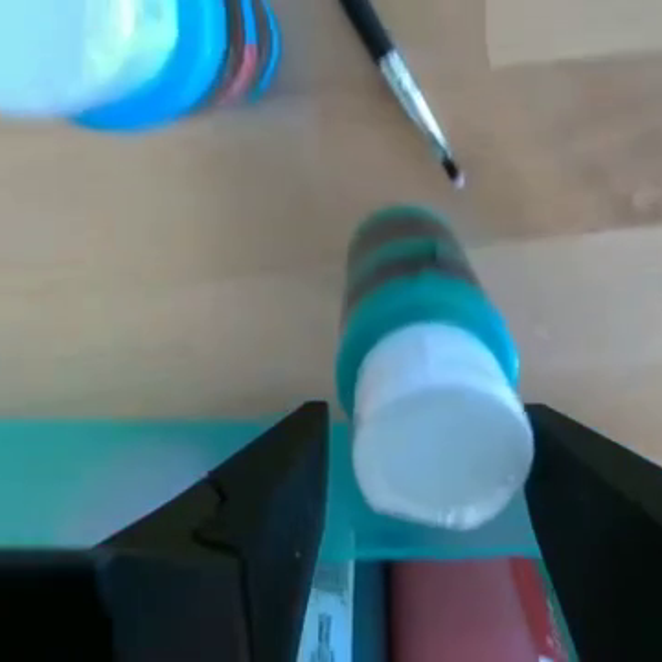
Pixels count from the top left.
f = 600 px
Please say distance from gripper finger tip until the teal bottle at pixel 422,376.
2.7 cm
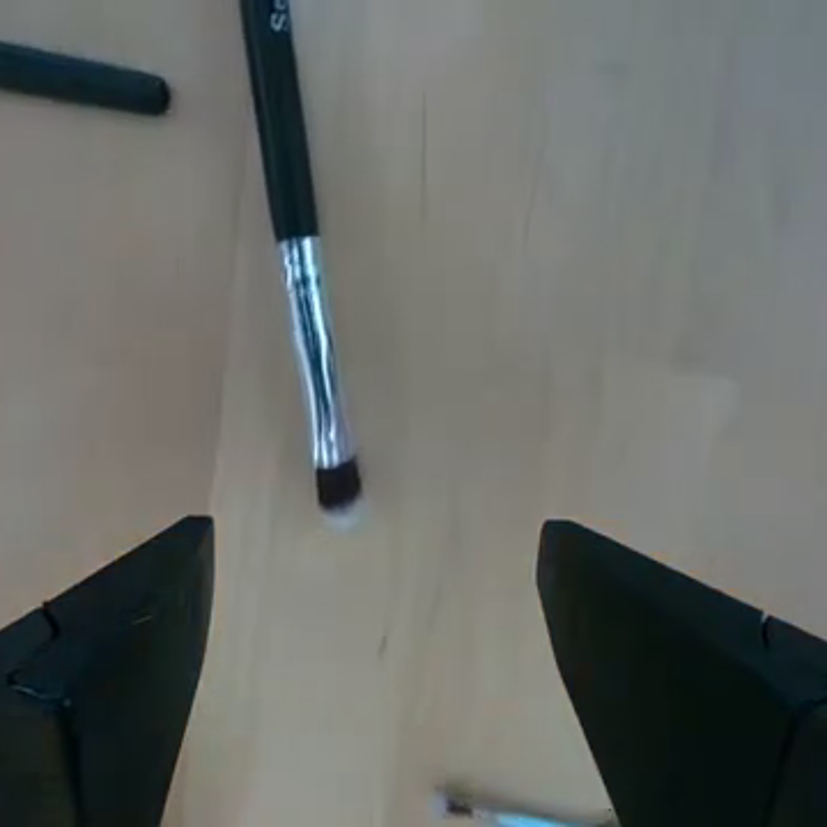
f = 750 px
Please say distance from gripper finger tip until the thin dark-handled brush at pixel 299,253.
5.3 cm
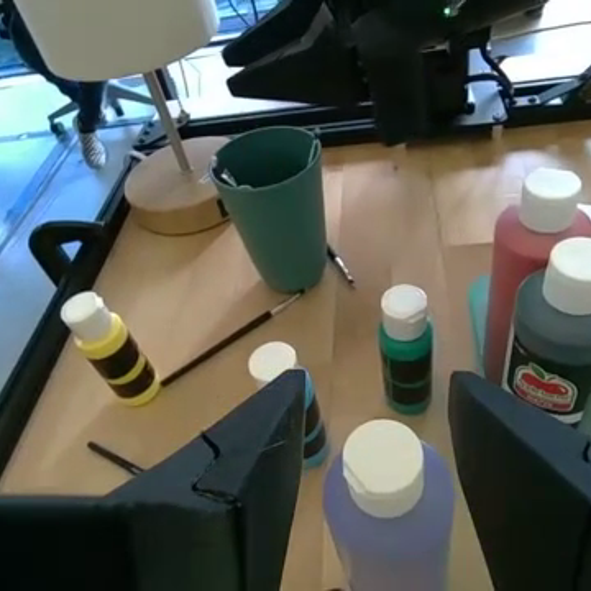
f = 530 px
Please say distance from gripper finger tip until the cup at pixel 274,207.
29.3 cm
